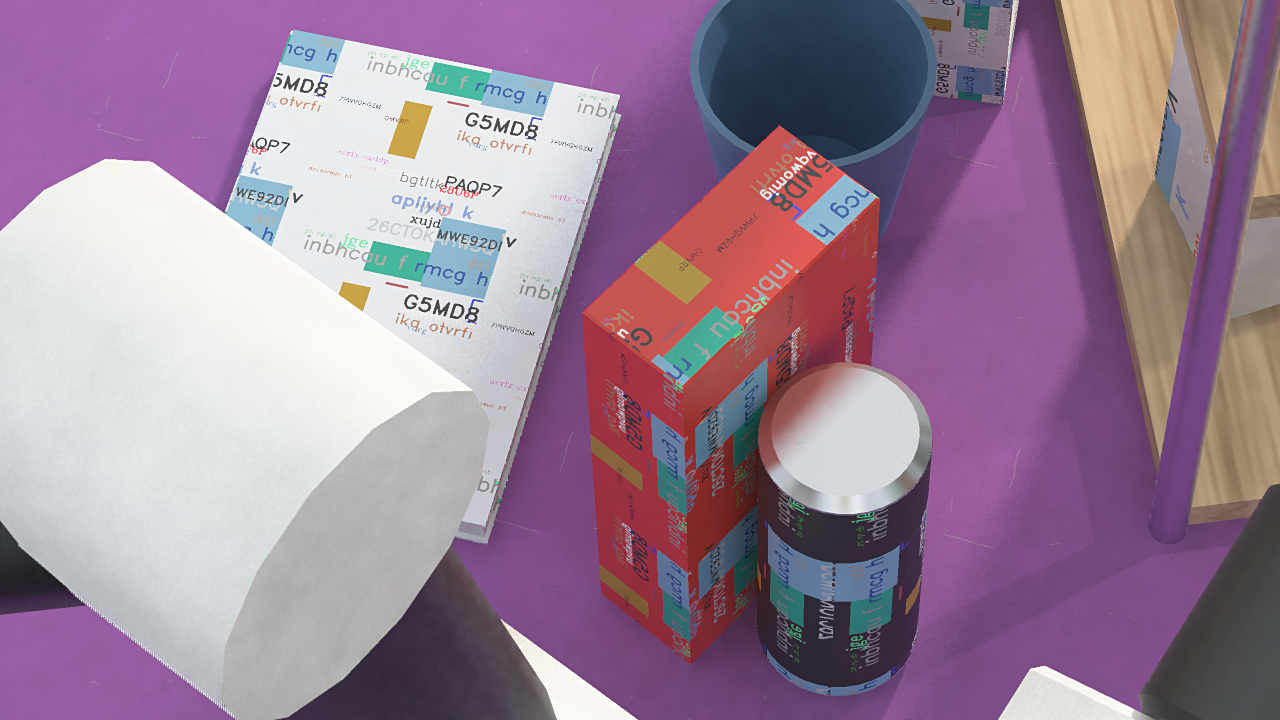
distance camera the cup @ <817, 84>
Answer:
1.41m.
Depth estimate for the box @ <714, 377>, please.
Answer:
1.19m.
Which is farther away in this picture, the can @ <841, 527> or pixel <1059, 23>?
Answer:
Pixel <1059, 23>.
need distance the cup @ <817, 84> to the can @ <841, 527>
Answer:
0.24m.
